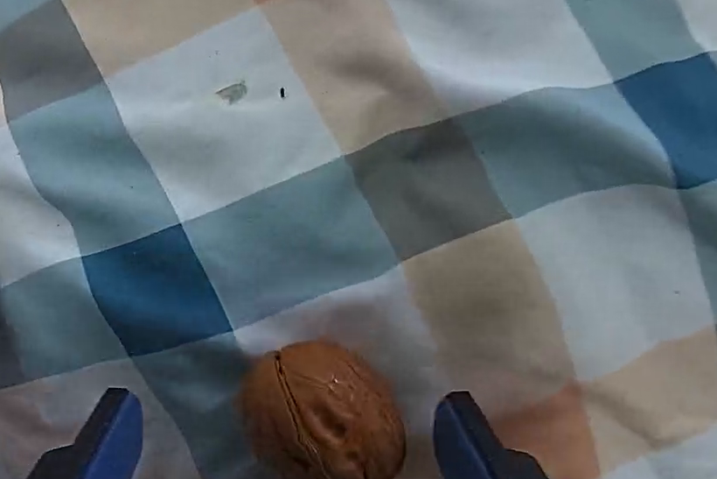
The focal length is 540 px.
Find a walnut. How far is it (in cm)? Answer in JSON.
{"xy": [323, 422], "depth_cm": 10.9}
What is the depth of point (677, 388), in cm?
10.8
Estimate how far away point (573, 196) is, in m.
0.108
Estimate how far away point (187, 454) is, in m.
0.138
